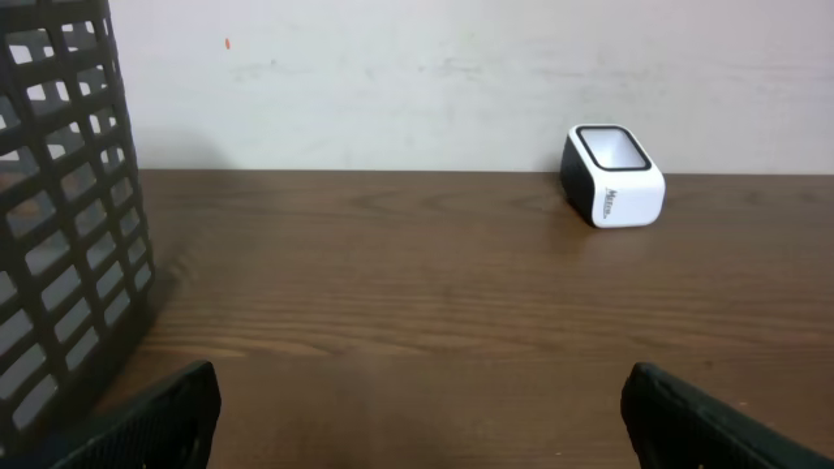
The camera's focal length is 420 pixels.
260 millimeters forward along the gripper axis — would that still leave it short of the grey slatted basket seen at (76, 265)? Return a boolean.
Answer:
false
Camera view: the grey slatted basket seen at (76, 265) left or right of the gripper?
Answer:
My answer: left.
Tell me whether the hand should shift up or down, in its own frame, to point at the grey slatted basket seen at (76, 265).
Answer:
It's down.
